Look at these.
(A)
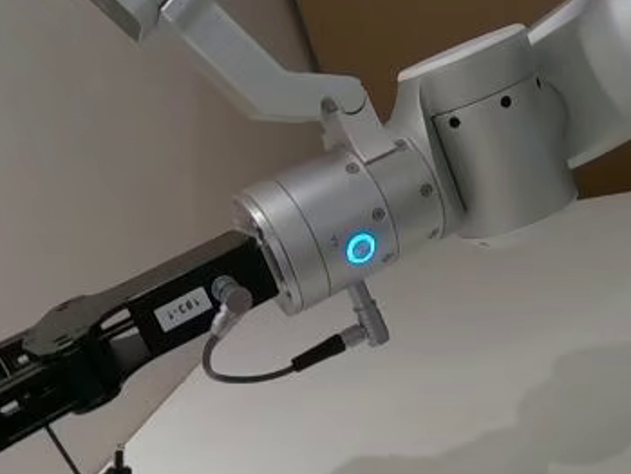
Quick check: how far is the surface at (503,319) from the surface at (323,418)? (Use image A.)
Best guess: 18.5 cm.
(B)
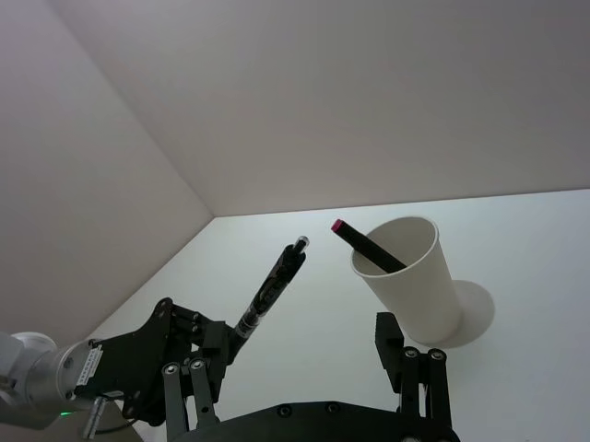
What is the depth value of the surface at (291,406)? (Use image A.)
The camera is 57.6 cm from the surface at (291,406).
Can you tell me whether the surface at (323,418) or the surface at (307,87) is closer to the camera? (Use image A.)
That would be the surface at (307,87).
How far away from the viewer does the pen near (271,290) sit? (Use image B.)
The camera is 19.8 cm from the pen near (271,290).
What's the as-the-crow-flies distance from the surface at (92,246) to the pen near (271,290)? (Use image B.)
Just about 88.1 cm.
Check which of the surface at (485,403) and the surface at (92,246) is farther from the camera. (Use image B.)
The surface at (92,246) sits farther back.
